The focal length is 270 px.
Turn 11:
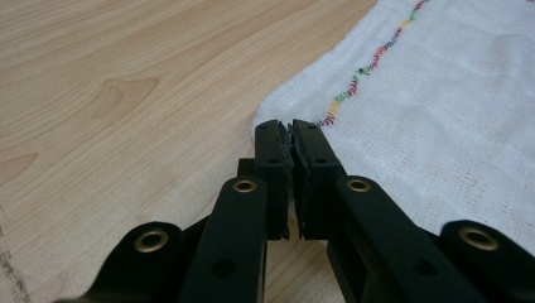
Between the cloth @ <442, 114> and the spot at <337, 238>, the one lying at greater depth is the cloth @ <442, 114>.
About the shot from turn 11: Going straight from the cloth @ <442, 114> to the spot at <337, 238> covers 115 millimetres.
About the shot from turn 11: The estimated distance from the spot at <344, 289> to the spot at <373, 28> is 173 millimetres.
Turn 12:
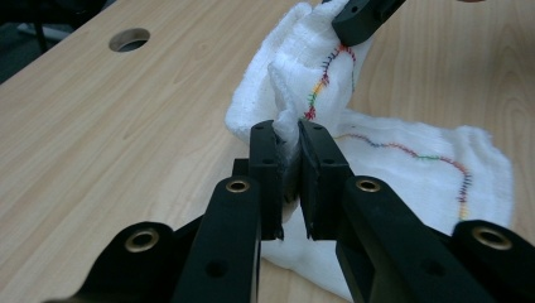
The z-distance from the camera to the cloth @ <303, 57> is 132 millimetres.
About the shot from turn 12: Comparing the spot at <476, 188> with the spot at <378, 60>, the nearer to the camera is the spot at <476, 188>.
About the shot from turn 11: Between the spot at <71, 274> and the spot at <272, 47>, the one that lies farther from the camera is the spot at <272, 47>.
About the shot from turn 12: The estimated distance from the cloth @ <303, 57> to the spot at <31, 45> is 2030 millimetres.
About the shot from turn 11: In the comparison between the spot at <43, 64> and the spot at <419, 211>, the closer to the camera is the spot at <419, 211>.
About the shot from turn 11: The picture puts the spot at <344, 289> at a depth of 72 millimetres.
